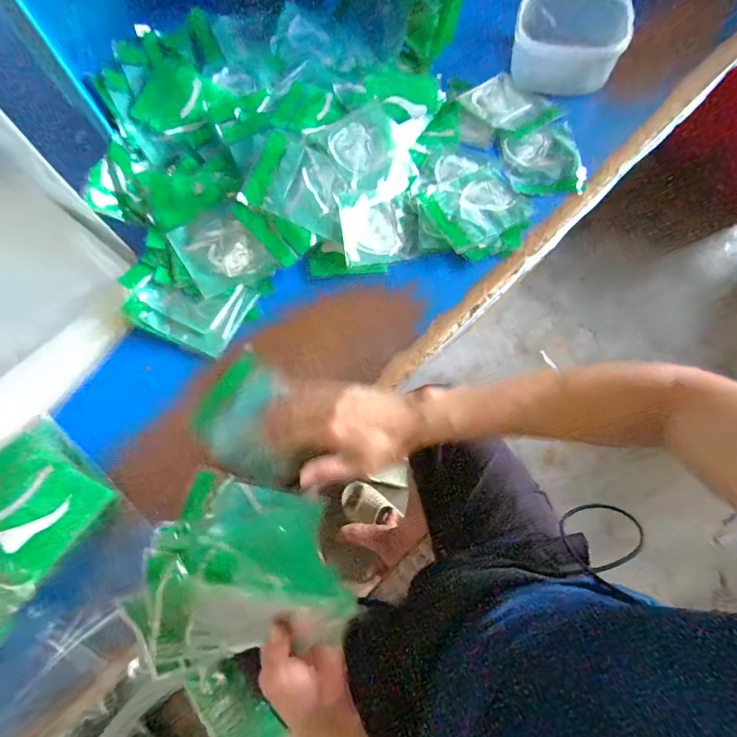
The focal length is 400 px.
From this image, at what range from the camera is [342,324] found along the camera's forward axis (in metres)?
0.502

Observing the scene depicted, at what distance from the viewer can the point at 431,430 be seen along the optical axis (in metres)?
0.393

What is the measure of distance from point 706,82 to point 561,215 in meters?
0.397

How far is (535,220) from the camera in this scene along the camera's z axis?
21.32 inches

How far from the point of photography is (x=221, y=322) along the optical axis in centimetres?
50.3

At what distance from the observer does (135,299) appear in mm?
493

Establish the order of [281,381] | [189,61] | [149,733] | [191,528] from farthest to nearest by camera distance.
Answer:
[149,733], [189,61], [281,381], [191,528]

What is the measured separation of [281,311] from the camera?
1.682ft

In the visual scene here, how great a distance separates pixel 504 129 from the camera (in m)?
0.614

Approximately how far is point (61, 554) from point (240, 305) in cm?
31.5

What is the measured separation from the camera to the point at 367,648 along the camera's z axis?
468mm

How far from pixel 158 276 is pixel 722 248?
181.9 centimetres

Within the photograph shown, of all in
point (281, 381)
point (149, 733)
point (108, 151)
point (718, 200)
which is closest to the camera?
point (281, 381)

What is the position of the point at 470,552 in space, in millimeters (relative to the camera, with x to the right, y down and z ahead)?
(141, 255, 559)

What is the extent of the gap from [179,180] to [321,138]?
19.3 cm

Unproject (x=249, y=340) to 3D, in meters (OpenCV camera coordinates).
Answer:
(-0.148, -0.034, 0.499)

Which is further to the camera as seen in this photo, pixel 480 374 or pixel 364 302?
pixel 480 374

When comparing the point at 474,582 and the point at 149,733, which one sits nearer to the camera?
the point at 474,582

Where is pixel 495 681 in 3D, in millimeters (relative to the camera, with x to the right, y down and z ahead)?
(130, 323, 415)

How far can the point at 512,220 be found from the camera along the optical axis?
53.8 cm

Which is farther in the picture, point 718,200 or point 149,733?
point 718,200

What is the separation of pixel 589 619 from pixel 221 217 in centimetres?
61.5

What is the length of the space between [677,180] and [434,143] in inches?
59.08
